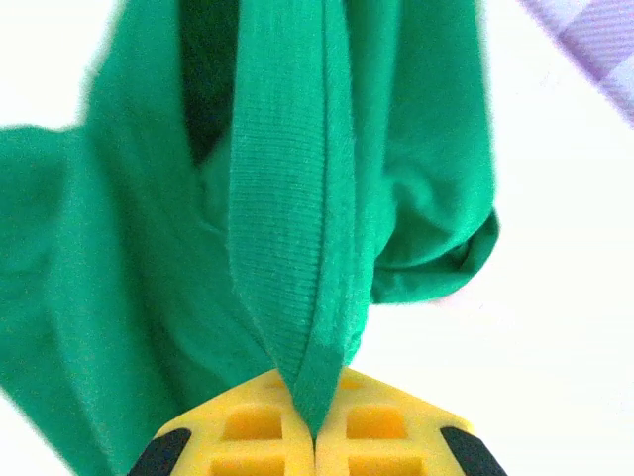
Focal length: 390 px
- distance camera the t-shirt at x=297, y=248
(Unit: m) Roughly is fine. Answer in a sentence.
- That's 0.07 m.
- Pixel x=557, y=294 is how far from the camera, in m? Roughly is fine. Tell me briefly.
- 0.32 m from the camera.
- What's the distance to pixel x=311, y=299 from the camera position, in m? Roughly is fine. Answer in a sentence.
- Pixel x=311, y=299 sits about 0.07 m away.
